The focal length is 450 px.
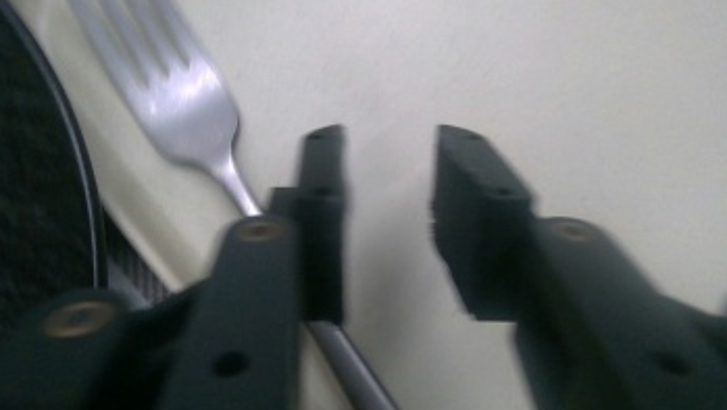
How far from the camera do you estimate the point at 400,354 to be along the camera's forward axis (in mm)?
126

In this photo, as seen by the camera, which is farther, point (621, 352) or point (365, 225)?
point (365, 225)

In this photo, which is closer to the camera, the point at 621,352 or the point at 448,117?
the point at 621,352

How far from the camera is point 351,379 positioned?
0.121 metres

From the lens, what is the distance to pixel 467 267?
8.9cm

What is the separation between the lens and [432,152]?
5.25 inches

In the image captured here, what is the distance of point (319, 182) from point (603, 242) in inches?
2.02

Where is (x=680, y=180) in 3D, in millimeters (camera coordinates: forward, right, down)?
(152, 107, -8)

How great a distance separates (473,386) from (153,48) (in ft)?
0.423

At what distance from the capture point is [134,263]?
114 millimetres

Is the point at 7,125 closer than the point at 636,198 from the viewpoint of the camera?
Yes

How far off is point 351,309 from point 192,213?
49 millimetres

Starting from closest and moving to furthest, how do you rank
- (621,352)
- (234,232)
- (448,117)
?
(621,352) < (234,232) < (448,117)

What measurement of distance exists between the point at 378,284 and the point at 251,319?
6.9 cm

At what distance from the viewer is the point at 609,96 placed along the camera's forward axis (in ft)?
0.485

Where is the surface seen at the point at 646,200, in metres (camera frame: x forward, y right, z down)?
(0.148, 0.093, -0.001)

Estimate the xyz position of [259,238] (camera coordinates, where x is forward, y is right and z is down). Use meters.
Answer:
(0.078, -0.018, 0.006)

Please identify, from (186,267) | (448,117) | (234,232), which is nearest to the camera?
(234,232)

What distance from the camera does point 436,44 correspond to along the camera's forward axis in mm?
136

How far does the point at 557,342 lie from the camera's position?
6.7 cm

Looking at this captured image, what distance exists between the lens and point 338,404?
0.394 feet

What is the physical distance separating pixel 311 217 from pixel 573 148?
3.91 inches

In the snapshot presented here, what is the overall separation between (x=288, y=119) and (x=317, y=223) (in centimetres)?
5.3
